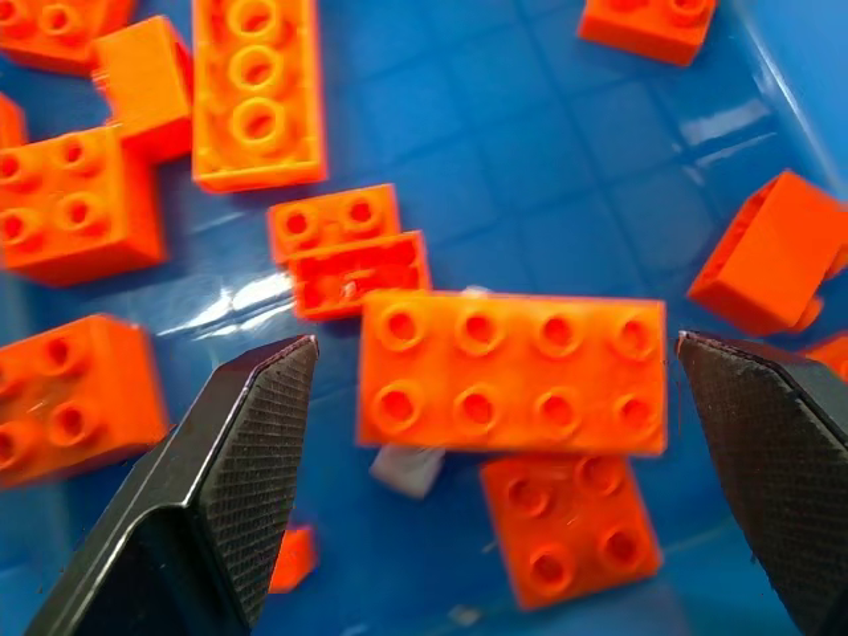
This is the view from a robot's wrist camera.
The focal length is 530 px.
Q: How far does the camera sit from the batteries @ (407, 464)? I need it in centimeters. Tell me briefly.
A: Seen from the camera, the batteries @ (407, 464) lies at a depth of 11.3 centimeters.
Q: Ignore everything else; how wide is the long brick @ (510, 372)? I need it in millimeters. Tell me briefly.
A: The long brick @ (510, 372) is approximately 30 millimeters in width.
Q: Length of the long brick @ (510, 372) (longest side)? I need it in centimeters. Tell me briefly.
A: Lengthwise, the long brick @ (510, 372) comes in at around 6.1 centimeters.
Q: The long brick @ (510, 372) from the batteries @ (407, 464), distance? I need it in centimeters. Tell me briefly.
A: distance from the long brick @ (510, 372) to the batteries @ (407, 464) is roughly 3.1 centimeters
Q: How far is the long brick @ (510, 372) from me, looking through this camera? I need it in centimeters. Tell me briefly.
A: From the viewpoint of this photo, the long brick @ (510, 372) is 10.3 centimeters away.
